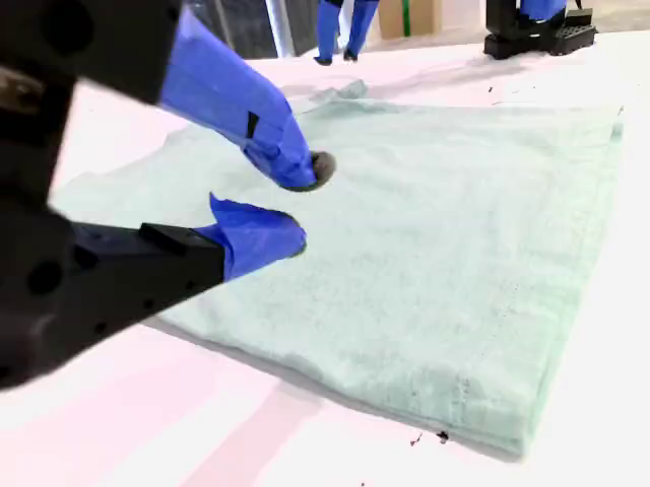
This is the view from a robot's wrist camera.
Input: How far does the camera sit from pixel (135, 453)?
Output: 19.4 centimetres
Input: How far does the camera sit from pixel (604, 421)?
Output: 16.8 centimetres
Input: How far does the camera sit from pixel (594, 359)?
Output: 19.1 centimetres
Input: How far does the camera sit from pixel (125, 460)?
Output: 19.2 centimetres
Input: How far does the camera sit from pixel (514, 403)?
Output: 18.1 centimetres
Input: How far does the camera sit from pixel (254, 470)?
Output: 17.8 centimetres
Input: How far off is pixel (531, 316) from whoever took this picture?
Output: 21.5 centimetres
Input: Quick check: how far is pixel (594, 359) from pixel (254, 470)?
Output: 16.8 centimetres
